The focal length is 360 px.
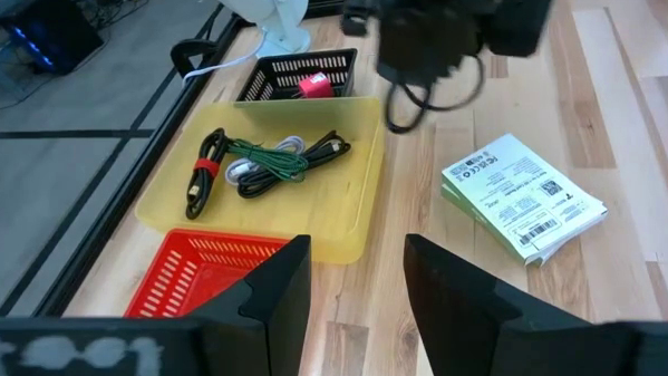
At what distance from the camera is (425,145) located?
44.1cm

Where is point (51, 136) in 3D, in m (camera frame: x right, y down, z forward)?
(-1.797, -0.327, 2.245)

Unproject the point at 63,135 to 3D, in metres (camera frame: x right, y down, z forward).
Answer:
(-1.708, -0.330, 2.223)

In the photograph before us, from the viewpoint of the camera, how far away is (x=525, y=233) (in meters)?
0.310

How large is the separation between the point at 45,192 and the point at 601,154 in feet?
7.877

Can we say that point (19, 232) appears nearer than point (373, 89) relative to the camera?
No

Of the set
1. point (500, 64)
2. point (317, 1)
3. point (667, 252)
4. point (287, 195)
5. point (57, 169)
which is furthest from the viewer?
point (57, 169)

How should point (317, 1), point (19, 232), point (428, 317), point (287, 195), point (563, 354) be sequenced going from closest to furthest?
1. point (563, 354)
2. point (428, 317)
3. point (287, 195)
4. point (317, 1)
5. point (19, 232)

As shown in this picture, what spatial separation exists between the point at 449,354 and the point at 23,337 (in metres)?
0.073

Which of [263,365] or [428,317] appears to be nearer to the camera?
[263,365]

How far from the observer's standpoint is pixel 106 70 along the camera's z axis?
262.4 centimetres

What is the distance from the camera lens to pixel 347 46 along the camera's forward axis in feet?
2.008

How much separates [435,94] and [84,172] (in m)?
2.094

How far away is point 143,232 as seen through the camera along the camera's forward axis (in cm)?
45.4

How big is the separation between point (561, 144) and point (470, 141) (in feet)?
0.310

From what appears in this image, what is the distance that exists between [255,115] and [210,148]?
0.244ft

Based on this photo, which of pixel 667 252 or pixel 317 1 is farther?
pixel 317 1

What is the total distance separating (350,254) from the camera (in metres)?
0.353

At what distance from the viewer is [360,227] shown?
350mm

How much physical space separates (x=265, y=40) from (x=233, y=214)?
35.3cm

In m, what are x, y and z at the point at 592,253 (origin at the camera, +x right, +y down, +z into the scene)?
(0.229, 0.058, 0.320)

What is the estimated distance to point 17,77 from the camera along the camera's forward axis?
2.736 m

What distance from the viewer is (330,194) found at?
425 millimetres
